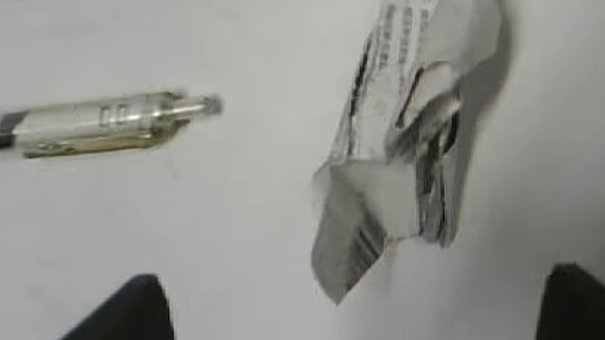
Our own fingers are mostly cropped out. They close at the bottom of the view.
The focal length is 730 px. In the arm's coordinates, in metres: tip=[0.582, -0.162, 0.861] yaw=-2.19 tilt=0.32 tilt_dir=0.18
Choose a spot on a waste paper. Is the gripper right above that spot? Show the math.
Waste paper: pixel (405, 129)
Going straight down, the gripper lands at: (415, 217)
Gap right in the image ≈ -0.001 m
Gap up in the image ≈ 0.025 m
Image right, in the arm's axes = (cos(yaw), sin(yaw)) = (cos(-2.19), sin(-2.19)) = (-0.580, -0.814)
Image up, in the arm's axes = (-sin(yaw), cos(yaw)) = (0.814, -0.580)
Move = gap right × image right + gap up × image up = -0.001 × (-0.580, -0.814) + 0.025 × (0.814, -0.580) = (0.021, -0.014) m
Goal = tip + move = (0.582, -0.162) + (0.021, -0.014) = (0.603, -0.176) m
Distance to move = √(0.021² + (-0.014)²) = 0.025 m
Lined up (within 0.02 m)? 0.025 ≥ 0.02, so no
